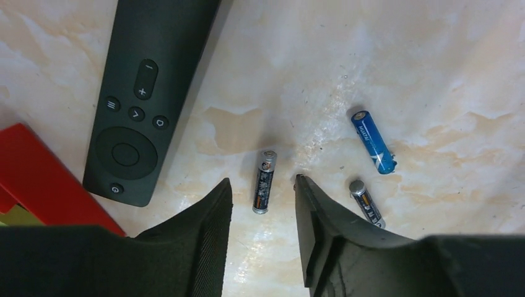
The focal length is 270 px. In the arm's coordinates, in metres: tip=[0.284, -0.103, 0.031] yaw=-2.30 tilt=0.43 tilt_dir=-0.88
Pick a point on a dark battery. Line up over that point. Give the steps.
Dark battery: pixel (267, 159)
Spot straight below the gripper: (265, 174)
Gap right in the image ≈ 0.001 m
Gap up in the image ≈ 0.009 m
Image right, in the arm's axes = (cos(yaw), sin(yaw)) = (cos(-2.30), sin(-2.30)) = (-0.666, -0.746)
Image up, in the arm's axes = (-sin(yaw), cos(yaw)) = (0.746, -0.666)
Move = gap right × image right + gap up × image up = 0.001 × (-0.666, -0.746) + 0.009 × (0.746, -0.666) = (0.006, -0.007) m
Target = tip + move = (0.284, -0.103) + (0.006, -0.007) = (0.290, -0.110) m
Distance to move = √(0.006² + (-0.007)²) = 0.009 m
Already lined up (within 0.02 m)? 0.009 < 0.02, so yes
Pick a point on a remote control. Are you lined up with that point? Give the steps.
Remote control: pixel (161, 27)
Spot straight below the gripper: (265, 174)
Gap right in the image ≈ -0.046 m
Gap up in the image ≈ 0.080 m
Image right, in the arm's axes = (cos(yaw), sin(yaw)) = (cos(-2.30), sin(-2.30)) = (-0.666, -0.746)
Image up, in the arm's axes = (-sin(yaw), cos(yaw)) = (0.746, -0.666)
Move = gap right × image right + gap up × image up = -0.046 × (-0.666, -0.746) + 0.080 × (0.746, -0.666) = (0.090, -0.019) m
Target = tip + move = (0.284, -0.103) + (0.090, -0.019) = (0.374, -0.122) m
Distance to move = √(0.090² + (-0.019)²) = 0.092 m
Lined up (within 0.02 m)? 0.092 ≥ 0.02, so no
